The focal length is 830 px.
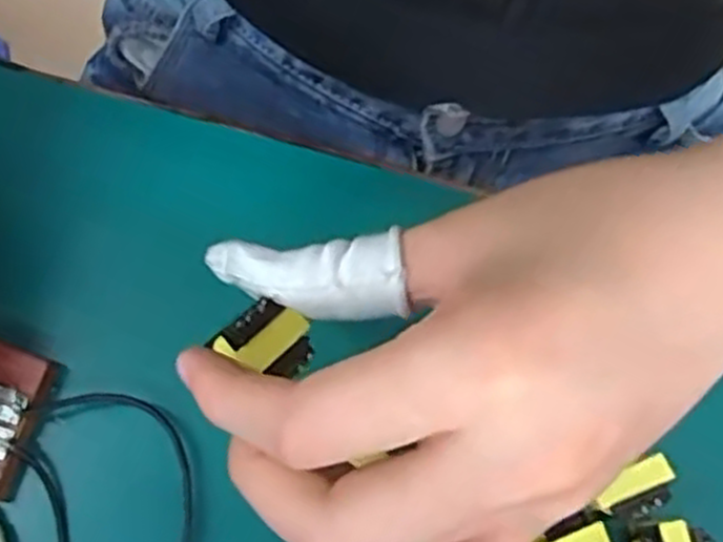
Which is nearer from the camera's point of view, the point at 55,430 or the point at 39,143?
the point at 55,430

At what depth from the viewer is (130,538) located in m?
0.262

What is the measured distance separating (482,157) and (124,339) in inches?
7.75

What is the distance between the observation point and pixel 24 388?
10.42 inches

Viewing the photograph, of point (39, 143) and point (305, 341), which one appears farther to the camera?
point (39, 143)

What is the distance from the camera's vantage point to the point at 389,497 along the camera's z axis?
17.3 centimetres

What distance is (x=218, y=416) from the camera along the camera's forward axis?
18.3cm

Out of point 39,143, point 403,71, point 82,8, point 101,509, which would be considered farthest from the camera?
point 82,8

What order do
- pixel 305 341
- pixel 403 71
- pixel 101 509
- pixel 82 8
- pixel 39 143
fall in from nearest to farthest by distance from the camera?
pixel 305 341 < pixel 101 509 < pixel 39 143 < pixel 403 71 < pixel 82 8

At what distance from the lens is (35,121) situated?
0.311m

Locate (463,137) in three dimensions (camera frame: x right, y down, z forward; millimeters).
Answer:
(46, -62, 400)

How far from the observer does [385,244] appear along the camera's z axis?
0.684 feet

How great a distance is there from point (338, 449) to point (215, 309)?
0.132 metres

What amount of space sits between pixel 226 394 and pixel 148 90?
10.64 inches

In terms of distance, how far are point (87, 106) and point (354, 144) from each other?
0.135 meters

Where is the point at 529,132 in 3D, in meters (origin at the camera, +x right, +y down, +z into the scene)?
(0.076, -0.064, 0.403)

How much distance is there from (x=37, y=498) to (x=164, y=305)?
0.257 feet

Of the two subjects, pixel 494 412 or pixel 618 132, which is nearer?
pixel 494 412

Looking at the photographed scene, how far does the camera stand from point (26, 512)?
0.262 m

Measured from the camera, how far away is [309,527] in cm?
17.5

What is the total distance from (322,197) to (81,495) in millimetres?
133

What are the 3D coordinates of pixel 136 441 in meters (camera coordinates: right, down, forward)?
(-0.075, 0.057, 0.270)

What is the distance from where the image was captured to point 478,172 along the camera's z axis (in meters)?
0.403
